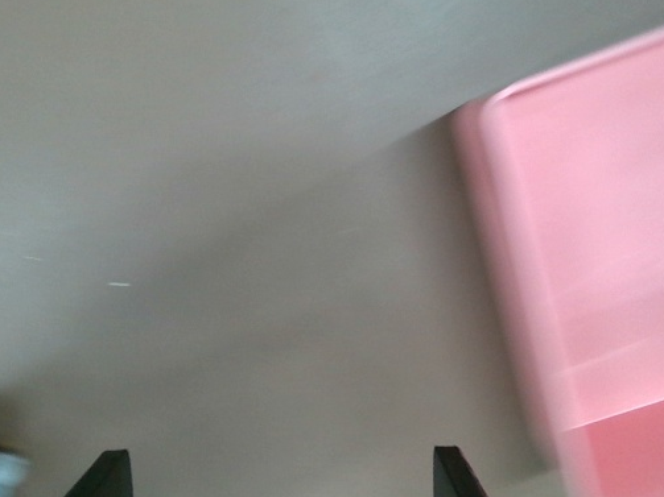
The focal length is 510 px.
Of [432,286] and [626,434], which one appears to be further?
[626,434]

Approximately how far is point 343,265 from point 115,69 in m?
0.217

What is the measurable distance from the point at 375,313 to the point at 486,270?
0.310 feet

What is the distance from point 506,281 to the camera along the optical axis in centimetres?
41.6

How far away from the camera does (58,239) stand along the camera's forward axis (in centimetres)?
38.5

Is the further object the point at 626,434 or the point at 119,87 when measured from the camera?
the point at 626,434

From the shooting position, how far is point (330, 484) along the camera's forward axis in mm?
460

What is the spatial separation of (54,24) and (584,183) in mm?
399

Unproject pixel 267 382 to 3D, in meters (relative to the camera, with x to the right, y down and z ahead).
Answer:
(-0.055, 0.114, 0.428)

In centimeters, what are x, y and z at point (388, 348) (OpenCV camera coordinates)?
(4.7, 8.4, 42.5)

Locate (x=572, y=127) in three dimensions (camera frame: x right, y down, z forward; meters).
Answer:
(0.178, -0.090, 0.385)

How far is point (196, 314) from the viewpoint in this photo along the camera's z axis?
40.8 cm

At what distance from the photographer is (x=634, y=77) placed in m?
0.377

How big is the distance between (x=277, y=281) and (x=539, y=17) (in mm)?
267

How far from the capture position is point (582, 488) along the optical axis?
0.393m

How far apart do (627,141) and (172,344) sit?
38.9 centimetres

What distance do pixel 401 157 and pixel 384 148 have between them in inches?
0.58

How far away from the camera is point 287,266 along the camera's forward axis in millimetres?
401

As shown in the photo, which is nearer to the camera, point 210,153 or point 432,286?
point 210,153

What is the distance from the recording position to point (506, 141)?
385mm

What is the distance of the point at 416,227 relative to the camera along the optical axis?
0.398m
